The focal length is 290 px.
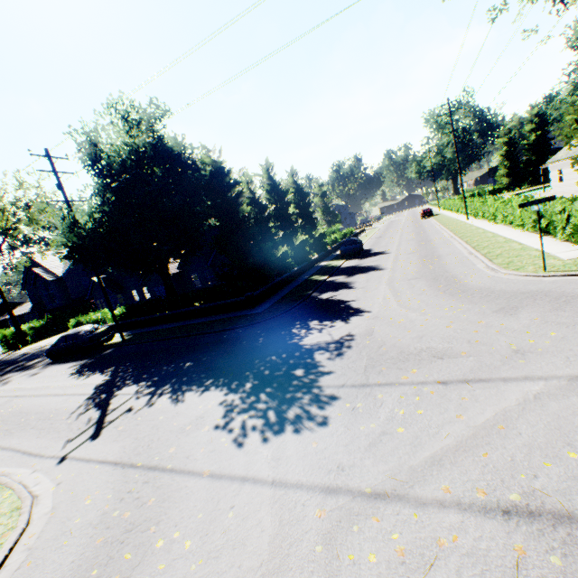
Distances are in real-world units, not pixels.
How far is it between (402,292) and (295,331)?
16.5ft

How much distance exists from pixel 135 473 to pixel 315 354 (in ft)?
17.2

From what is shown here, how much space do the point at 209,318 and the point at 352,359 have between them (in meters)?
12.3

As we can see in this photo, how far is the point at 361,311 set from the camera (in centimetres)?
1159

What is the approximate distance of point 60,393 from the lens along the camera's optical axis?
39.9ft

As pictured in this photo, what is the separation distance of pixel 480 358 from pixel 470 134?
81.6m

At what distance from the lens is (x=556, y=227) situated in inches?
525

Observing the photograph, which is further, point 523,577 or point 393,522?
point 393,522

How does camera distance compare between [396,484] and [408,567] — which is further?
[396,484]

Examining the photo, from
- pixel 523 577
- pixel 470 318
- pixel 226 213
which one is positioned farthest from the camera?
pixel 226 213

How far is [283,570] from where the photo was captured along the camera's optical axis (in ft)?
11.0

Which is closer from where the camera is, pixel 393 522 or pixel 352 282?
pixel 393 522

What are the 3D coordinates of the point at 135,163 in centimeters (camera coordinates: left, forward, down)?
(899, 1697, -734)

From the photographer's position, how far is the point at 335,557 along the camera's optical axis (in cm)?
334

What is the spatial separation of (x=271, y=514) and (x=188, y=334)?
1266 cm

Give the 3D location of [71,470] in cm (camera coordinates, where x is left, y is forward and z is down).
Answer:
(486, 647, 408)

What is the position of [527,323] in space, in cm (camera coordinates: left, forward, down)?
(-590, 713, 86)

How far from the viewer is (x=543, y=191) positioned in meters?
36.8

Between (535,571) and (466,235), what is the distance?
22.7 m

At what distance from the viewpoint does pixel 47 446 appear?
314 inches

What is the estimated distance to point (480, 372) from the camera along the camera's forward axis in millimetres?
5832

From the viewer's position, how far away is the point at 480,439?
432 cm

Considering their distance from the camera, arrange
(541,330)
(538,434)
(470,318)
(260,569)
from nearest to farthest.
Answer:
(260,569), (538,434), (541,330), (470,318)
